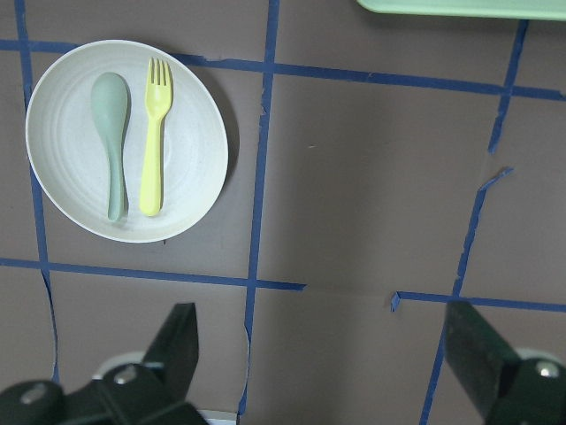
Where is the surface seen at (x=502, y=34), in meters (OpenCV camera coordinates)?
(0.204, -0.170, 0.397)

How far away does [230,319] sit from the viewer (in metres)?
0.49

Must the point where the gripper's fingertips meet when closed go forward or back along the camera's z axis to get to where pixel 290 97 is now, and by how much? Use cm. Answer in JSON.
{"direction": "forward", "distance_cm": 25.7}

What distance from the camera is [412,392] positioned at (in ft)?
1.73

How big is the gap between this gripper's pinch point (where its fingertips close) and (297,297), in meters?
0.33

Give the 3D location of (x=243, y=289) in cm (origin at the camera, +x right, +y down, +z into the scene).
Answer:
(-5.5, 9.1, 48.3)

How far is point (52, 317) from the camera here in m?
0.49

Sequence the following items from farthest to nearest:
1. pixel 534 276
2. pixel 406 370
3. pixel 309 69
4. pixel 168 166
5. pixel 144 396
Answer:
pixel 406 370 > pixel 534 276 > pixel 168 166 > pixel 309 69 > pixel 144 396

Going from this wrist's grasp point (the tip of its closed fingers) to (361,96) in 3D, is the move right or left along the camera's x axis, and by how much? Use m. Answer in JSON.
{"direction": "right", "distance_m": 0.060}

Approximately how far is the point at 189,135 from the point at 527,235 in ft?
1.26

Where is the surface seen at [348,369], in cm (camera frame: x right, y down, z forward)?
(7.2, 19.8, 51.8)

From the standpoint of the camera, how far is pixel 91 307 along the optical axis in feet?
1.61

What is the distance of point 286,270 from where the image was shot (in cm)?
47.5

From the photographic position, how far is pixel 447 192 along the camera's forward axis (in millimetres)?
446

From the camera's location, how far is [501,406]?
8.0 cm

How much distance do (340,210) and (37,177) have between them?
1.032ft

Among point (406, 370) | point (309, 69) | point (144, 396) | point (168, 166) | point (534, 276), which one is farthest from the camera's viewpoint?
point (406, 370)

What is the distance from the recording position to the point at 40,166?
16.52 inches

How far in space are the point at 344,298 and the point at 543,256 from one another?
23.1cm

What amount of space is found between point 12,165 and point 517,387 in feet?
1.64

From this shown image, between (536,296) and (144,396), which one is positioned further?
(536,296)

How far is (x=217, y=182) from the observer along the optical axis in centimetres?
42.8

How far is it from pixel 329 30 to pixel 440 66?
4.54 inches

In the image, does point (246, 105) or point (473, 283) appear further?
point (473, 283)

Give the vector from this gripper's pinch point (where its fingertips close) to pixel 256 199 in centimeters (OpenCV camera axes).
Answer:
(-4.8, -5.1, 29.1)

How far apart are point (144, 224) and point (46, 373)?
251 mm

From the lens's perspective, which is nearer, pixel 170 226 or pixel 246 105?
pixel 246 105
